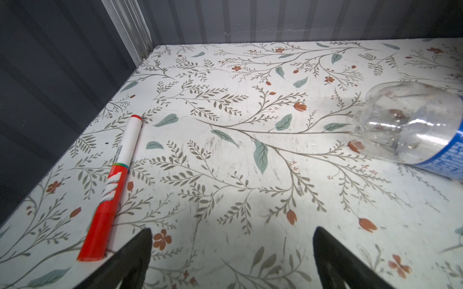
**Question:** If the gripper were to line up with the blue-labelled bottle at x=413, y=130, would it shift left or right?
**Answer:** right

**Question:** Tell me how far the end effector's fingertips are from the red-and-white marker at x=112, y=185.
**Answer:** approximately 123 millimeters

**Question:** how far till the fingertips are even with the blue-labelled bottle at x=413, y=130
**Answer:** approximately 57 millimeters

